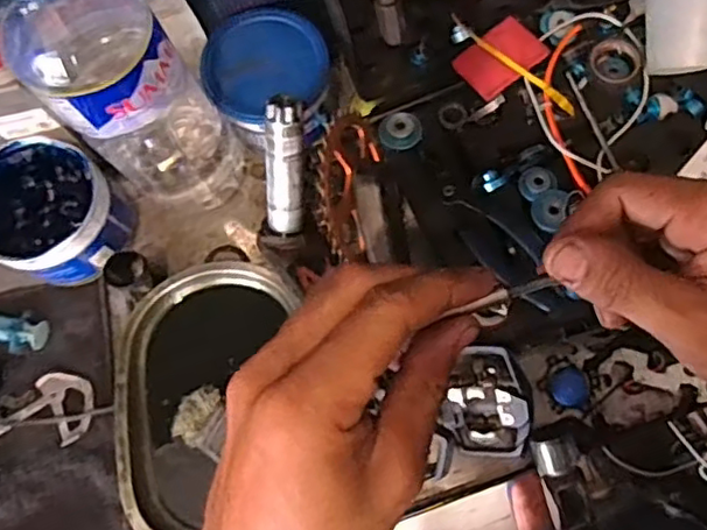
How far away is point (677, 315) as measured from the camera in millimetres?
249

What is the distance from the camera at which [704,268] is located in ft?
0.831

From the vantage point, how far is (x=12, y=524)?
0.602 m

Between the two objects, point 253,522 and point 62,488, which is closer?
point 253,522

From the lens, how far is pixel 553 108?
1.929ft

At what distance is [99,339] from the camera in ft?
2.091

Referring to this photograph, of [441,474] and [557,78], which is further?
[557,78]

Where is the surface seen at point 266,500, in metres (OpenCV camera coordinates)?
(-0.026, 0.074, 0.236)

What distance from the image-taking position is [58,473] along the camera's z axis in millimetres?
605

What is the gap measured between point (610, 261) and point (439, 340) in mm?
73

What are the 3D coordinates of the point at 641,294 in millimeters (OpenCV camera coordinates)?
(110, 11, 255)

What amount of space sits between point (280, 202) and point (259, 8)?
167 mm

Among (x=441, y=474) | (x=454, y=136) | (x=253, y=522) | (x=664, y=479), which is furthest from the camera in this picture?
(x=664, y=479)

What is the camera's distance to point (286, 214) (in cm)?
58.7

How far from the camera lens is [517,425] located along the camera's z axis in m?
0.533

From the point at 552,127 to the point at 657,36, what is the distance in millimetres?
121

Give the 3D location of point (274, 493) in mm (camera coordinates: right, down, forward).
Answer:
(-23, 71, 234)

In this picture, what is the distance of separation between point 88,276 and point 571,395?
16.33 inches

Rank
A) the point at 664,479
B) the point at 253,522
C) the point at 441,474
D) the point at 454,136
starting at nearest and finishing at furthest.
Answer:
the point at 253,522, the point at 441,474, the point at 454,136, the point at 664,479

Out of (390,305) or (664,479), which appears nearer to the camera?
(390,305)

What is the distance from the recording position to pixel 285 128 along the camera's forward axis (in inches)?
21.29

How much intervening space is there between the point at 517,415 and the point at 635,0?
396 mm

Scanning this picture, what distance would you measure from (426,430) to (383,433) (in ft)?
0.057
